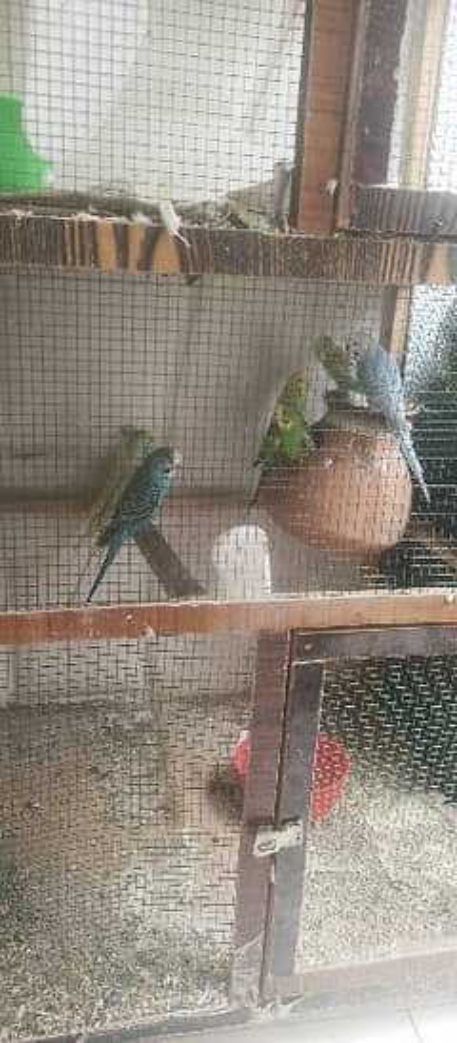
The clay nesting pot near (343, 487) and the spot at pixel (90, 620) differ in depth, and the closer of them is the spot at pixel (90, 620).
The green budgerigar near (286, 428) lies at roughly 1.49 m from the camera.
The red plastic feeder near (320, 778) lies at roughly 1.53 m from the camera.
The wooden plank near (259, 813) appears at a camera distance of 1.31 m.
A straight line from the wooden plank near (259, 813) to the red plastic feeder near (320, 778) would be 0.23 m long.
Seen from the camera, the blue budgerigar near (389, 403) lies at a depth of 1.42 m.
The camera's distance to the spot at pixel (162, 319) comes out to 1.62 m.
